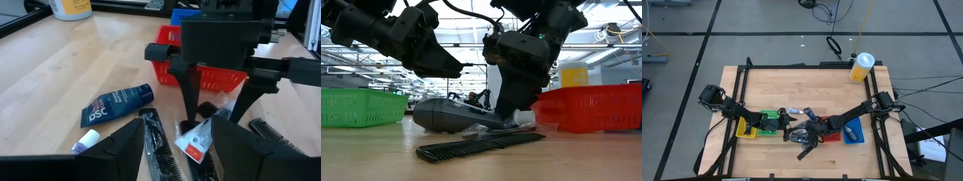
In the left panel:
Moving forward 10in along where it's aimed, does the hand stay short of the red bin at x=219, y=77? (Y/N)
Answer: N
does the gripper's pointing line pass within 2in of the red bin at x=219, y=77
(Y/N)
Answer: N
